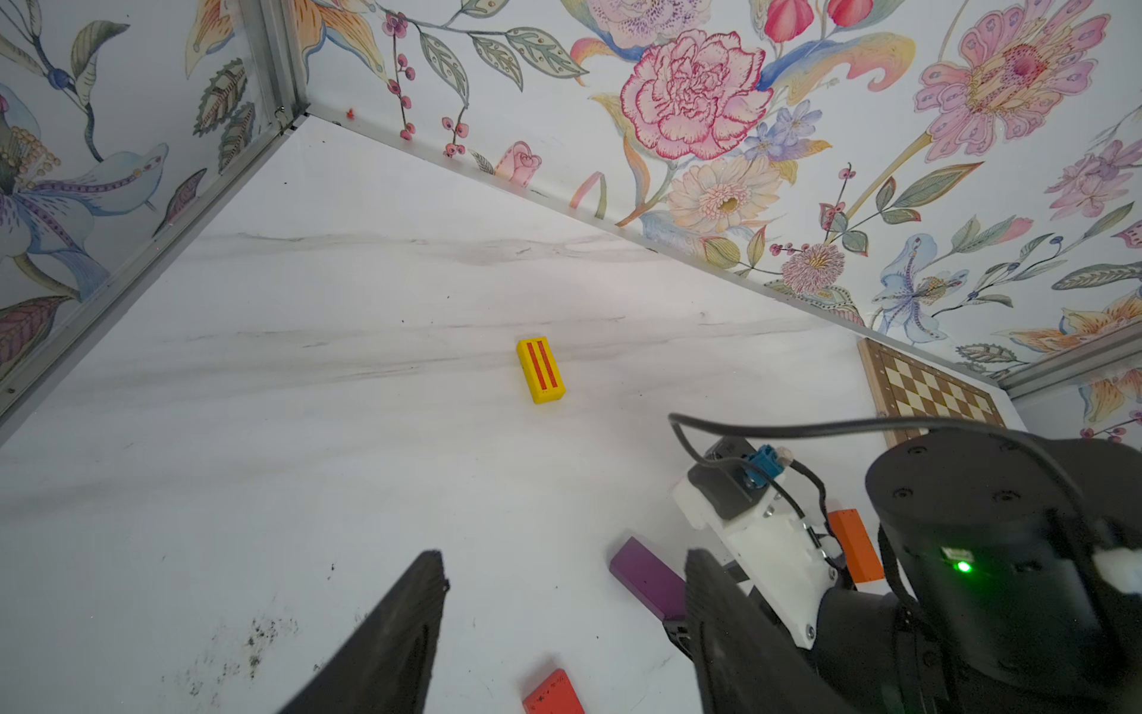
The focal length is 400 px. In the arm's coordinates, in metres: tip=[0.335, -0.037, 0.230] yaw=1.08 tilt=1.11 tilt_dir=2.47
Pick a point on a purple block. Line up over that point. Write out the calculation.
Purple block: pixel (640, 571)
Going straight down, the gripper lands at: (457, 620)
Error right in the image ~ 0.133 m
Error up in the image ~ 0.030 m
Image right, in the arm's axes = (cos(yaw), sin(yaw)) = (cos(1.08), sin(1.08)) = (0.471, 0.882)
Image up, in the arm's axes = (-sin(yaw), cos(yaw)) = (-0.882, 0.471)
Move = error right * image right + error up * image up = 0.133 * (0.471, 0.882) + 0.030 * (-0.882, 0.471) = (0.036, 0.131) m
Target = tip + move = (0.335, -0.037) + (0.036, 0.131) = (0.371, 0.094) m
Distance to move = sqrt(0.036**2 + 0.131**2) = 0.136 m
Already lined up (within 0.02 m)? 0.136 >= 0.02, so no
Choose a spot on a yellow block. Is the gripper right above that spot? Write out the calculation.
Yellow block: pixel (541, 370)
Going straight down, the gripper lands at: (457, 620)
Error right in the image ~ 0.047 m
Error up in the image ~ 0.181 m
Image right, in the arm's axes = (cos(yaw), sin(yaw)) = (cos(1.08), sin(1.08)) = (0.471, 0.882)
Image up, in the arm's axes = (-sin(yaw), cos(yaw)) = (-0.882, 0.471)
Move = error right * image right + error up * image up = 0.047 * (0.471, 0.882) + 0.181 * (-0.882, 0.471) = (-0.138, 0.127) m
Target = tip + move = (0.335, -0.037) + (-0.138, 0.127) = (0.197, 0.090) m
Distance to move = sqrt((-0.138)**2 + 0.127**2) = 0.188 m
Lined up (within 0.02 m)? 0.188 >= 0.02, so no
